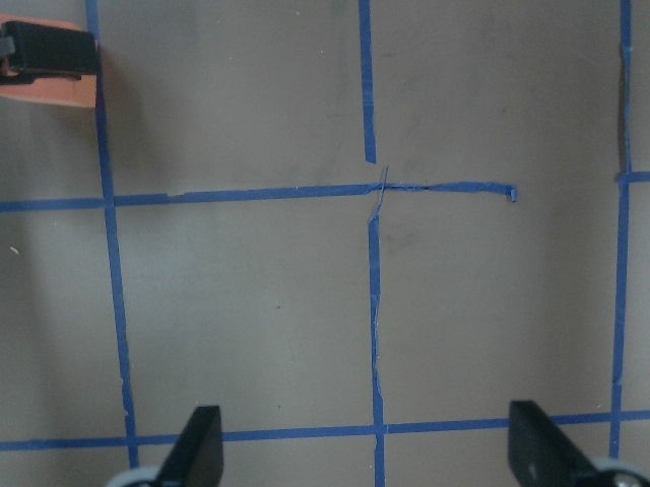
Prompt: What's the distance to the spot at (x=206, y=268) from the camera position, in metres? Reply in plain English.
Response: The estimated depth of the spot at (x=206, y=268) from the camera is 0.446 m.

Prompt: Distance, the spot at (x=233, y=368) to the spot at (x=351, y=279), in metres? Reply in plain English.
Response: The spot at (x=233, y=368) and the spot at (x=351, y=279) are 0.145 m apart.

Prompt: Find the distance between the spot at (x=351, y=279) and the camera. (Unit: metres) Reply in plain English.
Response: From the viewpoint of this photo, the spot at (x=351, y=279) is 0.450 m away.

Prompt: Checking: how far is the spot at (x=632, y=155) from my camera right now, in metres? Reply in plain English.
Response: The depth of the spot at (x=632, y=155) is 0.438 m.

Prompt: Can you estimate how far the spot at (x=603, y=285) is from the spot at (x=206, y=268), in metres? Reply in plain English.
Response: The distance from the spot at (x=206, y=268) to the spot at (x=603, y=285) is 0.381 m.

